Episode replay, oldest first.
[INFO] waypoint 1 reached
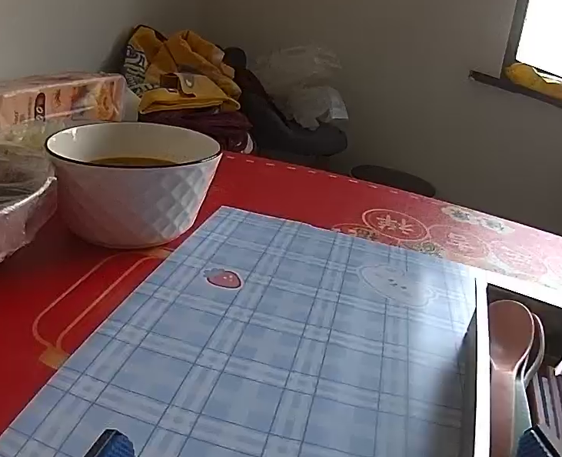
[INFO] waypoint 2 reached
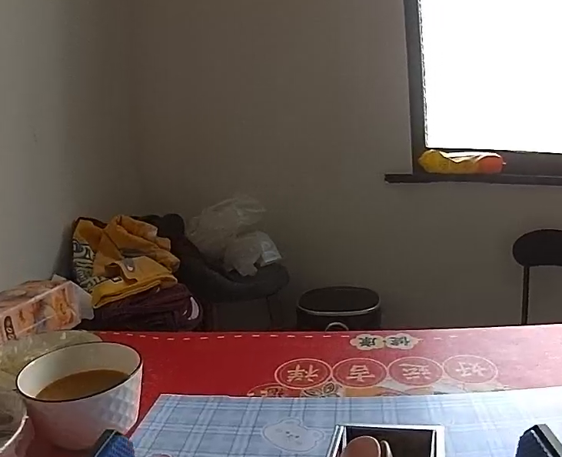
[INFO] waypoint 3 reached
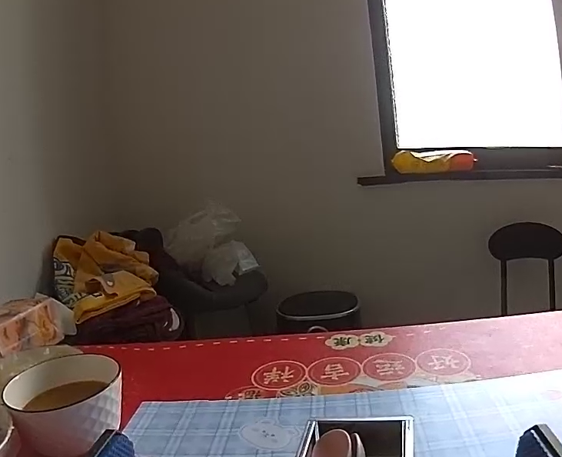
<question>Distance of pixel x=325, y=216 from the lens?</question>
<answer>about 1419 mm</answer>
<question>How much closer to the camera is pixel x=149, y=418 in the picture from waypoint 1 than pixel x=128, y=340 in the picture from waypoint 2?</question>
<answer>529 mm</answer>
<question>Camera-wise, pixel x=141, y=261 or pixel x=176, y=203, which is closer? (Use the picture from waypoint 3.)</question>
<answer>pixel x=141, y=261</answer>
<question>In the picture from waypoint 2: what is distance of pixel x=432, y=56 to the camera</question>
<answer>about 1419 mm</answer>
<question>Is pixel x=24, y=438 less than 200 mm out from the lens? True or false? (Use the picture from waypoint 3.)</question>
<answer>false</answer>
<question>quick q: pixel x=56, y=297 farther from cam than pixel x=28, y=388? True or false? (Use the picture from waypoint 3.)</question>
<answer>true</answer>
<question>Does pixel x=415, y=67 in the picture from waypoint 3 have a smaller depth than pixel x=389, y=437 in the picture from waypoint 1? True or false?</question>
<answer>false</answer>
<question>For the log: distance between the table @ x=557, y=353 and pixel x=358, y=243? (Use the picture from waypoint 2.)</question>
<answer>about 862 mm</answer>
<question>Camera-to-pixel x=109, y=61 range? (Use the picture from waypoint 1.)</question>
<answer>about 890 mm</answer>
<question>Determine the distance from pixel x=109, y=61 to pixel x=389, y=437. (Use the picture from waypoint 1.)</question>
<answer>about 910 mm</answer>
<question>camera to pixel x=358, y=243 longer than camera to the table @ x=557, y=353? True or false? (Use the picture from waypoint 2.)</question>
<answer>true</answer>
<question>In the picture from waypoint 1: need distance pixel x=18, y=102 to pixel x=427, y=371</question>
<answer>about 545 mm</answer>
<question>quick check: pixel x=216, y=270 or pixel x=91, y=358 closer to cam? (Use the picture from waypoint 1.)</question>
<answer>pixel x=91, y=358</answer>
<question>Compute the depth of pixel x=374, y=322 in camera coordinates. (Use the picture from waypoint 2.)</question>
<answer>about 1228 mm</answer>
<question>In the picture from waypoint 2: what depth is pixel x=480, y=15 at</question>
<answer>about 1376 mm</answer>
